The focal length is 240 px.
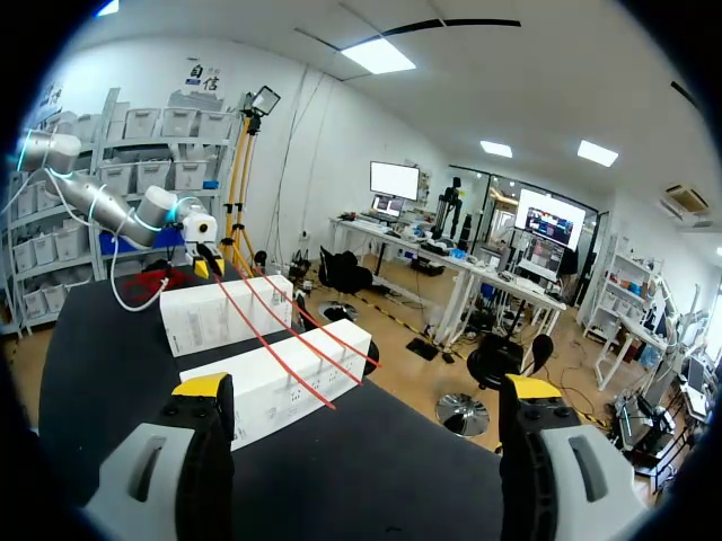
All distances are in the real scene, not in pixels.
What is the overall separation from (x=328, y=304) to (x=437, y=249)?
1.131m

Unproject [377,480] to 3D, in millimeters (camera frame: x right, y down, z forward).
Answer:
(13, 266, 224)

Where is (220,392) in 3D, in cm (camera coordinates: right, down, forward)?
(-5.6, 4.5, 7.1)

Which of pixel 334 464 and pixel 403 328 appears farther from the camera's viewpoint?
pixel 403 328

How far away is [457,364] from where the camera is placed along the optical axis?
1.721 m

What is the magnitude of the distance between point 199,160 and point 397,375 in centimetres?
212.0

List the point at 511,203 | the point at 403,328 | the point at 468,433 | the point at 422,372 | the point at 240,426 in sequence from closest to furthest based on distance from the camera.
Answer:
1. the point at 240,426
2. the point at 468,433
3. the point at 422,372
4. the point at 403,328
5. the point at 511,203

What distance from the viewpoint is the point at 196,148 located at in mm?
1210

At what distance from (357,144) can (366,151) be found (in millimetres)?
223

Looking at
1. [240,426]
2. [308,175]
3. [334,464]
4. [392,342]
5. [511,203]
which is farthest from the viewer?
[511,203]

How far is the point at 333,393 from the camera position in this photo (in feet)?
1.129

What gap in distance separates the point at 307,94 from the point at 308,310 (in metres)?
2.533

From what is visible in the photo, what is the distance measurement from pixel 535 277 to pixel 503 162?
3979 mm

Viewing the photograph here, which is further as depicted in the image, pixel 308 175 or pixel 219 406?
pixel 308 175

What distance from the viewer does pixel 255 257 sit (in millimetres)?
2092

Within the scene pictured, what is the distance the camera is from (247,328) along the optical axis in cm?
43.0

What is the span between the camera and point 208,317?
358 mm

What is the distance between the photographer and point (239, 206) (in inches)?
74.15

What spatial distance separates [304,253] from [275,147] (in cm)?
144.8

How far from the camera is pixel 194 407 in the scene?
54 millimetres

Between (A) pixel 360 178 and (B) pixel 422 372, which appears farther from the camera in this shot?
(A) pixel 360 178

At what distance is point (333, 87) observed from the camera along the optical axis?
2.405 meters

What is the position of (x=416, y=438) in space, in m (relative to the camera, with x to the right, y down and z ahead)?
(0.077, 0.251, 0.299)
